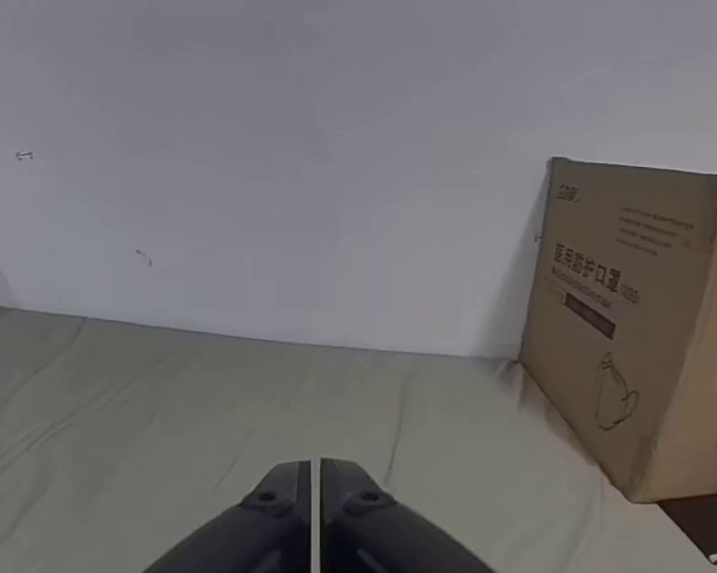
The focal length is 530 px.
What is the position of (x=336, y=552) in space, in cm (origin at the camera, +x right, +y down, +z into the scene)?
(-0.3, 4.6, 8.6)

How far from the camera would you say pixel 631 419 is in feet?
2.537

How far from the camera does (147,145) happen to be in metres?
1.117

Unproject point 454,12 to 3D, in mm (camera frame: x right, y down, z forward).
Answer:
(227, -614, 1086)

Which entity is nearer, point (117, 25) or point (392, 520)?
point (392, 520)

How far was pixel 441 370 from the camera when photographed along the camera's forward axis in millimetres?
1176

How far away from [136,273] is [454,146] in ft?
2.629

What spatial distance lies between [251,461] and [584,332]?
654mm

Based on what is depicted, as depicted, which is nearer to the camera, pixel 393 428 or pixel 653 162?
pixel 393 428

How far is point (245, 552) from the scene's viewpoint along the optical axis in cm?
7.5

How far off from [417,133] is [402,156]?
2.41 inches

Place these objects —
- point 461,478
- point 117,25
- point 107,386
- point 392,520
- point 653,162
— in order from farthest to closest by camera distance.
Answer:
1. point 653,162
2. point 117,25
3. point 107,386
4. point 461,478
5. point 392,520

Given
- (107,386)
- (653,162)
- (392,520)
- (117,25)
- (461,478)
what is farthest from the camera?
(653,162)

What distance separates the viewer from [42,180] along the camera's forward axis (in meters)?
1.113

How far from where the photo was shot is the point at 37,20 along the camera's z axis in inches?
39.75

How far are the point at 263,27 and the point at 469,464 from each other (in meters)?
0.973

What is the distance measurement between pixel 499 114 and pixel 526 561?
93.4cm

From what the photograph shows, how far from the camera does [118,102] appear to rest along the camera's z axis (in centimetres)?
108.4

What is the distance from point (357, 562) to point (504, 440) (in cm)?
87.7

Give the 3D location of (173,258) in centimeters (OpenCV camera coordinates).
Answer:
(-43.2, -6.2, 118.6)

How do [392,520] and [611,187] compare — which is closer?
[392,520]

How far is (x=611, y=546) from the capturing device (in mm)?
614

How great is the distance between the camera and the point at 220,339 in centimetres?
117.8
